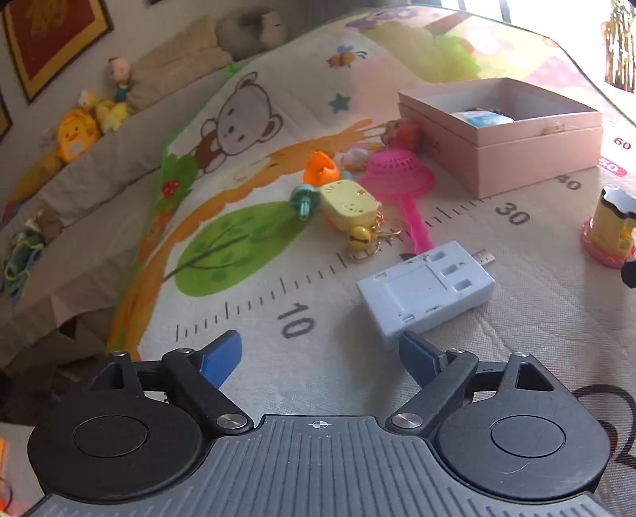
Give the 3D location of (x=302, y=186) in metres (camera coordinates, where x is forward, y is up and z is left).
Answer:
(0.289, 0.076, 0.016)

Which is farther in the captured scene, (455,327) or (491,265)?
(491,265)

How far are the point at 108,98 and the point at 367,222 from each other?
5.009 ft

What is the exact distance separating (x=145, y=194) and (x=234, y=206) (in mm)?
692

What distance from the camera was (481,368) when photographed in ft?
0.284

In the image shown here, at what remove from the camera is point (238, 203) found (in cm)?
36.8

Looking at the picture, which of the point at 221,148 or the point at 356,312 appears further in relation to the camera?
the point at 221,148

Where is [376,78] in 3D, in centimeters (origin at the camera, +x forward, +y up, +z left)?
(48.8, 35.7, -11.2)

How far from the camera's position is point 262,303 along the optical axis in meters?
0.226

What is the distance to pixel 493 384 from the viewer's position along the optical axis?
7.9 cm

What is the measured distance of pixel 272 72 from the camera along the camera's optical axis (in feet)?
1.899

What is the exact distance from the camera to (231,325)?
8.54 inches

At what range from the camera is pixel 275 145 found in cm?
57.1

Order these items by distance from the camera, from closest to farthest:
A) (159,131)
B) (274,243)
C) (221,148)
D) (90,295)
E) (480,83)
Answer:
(274,243) → (480,83) → (221,148) → (90,295) → (159,131)

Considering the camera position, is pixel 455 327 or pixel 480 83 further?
pixel 480 83

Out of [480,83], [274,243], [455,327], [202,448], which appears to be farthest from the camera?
[480,83]

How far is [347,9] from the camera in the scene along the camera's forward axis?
0.898 meters

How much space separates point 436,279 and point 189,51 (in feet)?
4.355

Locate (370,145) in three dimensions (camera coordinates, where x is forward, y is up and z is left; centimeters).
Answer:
(39.0, 16.5, -7.3)

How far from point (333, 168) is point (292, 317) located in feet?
0.600

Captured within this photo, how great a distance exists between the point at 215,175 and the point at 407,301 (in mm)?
556

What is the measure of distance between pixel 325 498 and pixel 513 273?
0.630ft

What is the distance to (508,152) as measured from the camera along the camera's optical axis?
21.0 cm
